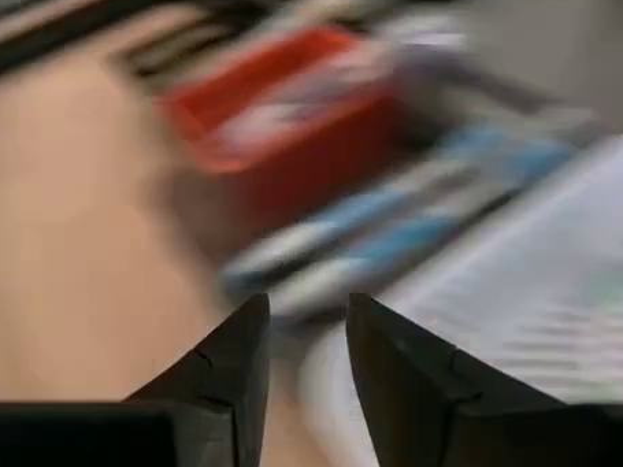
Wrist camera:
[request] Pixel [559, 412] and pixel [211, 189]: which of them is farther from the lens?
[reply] pixel [211, 189]
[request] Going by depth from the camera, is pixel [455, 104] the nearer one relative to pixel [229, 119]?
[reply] yes
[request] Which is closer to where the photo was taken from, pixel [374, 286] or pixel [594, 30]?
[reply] The nearer one is pixel [374, 286].
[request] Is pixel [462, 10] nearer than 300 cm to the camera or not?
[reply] yes
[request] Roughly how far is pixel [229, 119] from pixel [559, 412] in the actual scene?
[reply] That's roughly 34.8 cm.
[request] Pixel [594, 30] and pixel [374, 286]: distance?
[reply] About 224.1 cm, straight-line.
